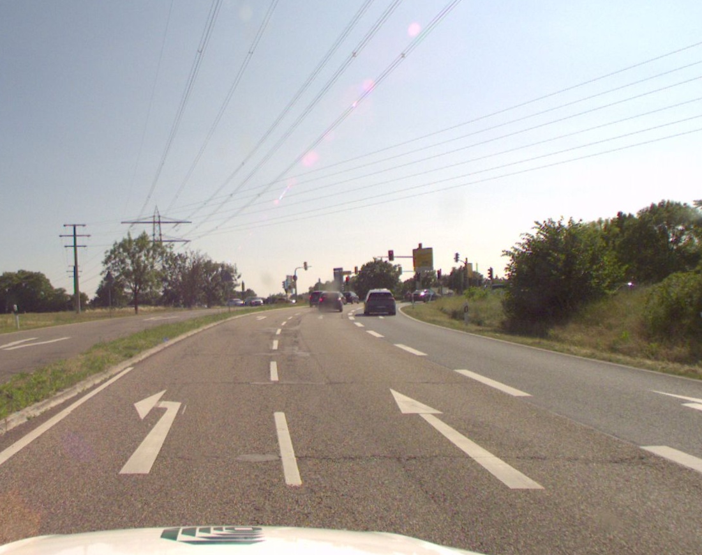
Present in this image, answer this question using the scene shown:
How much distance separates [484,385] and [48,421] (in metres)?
6.76

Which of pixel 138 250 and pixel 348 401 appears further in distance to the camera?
pixel 138 250

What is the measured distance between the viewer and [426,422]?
297 inches

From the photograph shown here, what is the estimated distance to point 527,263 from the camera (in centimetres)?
2592

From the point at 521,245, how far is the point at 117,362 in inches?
730

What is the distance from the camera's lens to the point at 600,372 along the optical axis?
1261cm

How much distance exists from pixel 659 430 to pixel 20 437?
682cm

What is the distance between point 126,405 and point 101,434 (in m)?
1.81

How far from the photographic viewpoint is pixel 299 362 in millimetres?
13804

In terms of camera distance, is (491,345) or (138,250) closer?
(491,345)

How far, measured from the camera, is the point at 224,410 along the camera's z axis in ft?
25.9

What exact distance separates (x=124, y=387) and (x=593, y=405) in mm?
6744

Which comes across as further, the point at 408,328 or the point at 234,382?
the point at 408,328

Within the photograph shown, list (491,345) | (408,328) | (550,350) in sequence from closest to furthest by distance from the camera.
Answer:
1. (550,350)
2. (491,345)
3. (408,328)

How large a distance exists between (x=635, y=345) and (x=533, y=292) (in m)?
7.79

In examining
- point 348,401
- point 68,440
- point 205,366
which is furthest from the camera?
point 205,366

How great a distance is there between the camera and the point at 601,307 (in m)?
22.7

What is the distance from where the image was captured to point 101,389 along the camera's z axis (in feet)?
30.8

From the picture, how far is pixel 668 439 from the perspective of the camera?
709cm

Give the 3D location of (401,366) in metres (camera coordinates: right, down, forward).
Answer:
(0.85, 1.79, 13.18)

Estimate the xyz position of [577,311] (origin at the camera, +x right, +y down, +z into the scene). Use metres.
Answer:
(7.37, 1.22, 23.93)

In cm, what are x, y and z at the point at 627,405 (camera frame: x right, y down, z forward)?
(338, 164, 906)

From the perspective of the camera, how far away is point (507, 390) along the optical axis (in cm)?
1016
